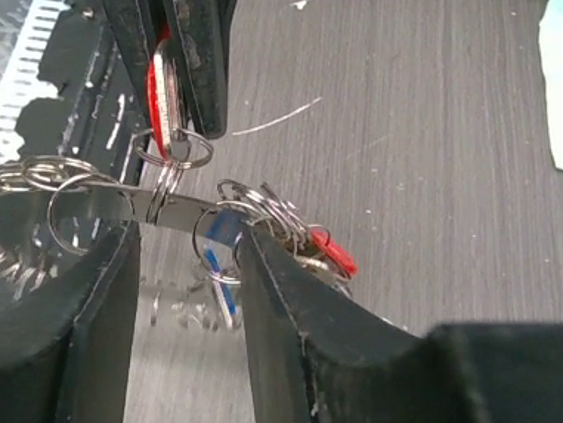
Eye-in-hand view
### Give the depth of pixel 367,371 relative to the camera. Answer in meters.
Maybe 0.047 m.

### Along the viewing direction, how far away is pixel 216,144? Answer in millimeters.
Depth: 450 mm.

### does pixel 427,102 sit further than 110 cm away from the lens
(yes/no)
No

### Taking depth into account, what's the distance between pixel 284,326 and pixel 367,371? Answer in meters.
It's about 0.037 m.

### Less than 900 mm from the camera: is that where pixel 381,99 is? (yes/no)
Yes

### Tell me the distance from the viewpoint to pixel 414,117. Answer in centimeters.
It's roughly 48.2 cm from the lens.

